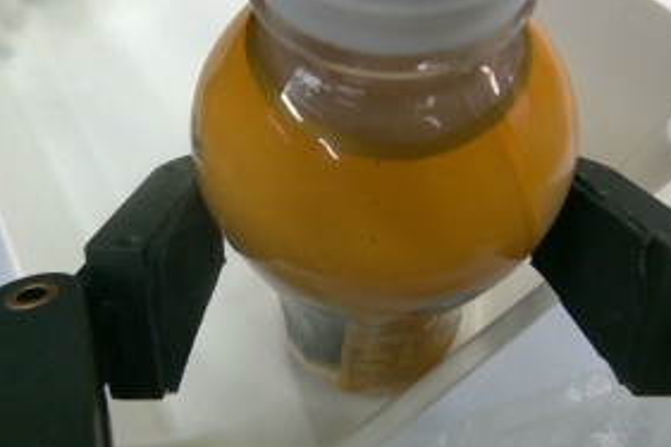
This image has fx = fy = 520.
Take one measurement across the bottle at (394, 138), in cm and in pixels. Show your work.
Physical size ≈ 5.3 cm
Edge pixels: (194, 138), (574, 138)
Apparent size = 574 − 194 = 380 px
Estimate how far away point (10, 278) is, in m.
0.208
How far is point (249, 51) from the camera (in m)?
0.065
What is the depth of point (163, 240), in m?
0.072
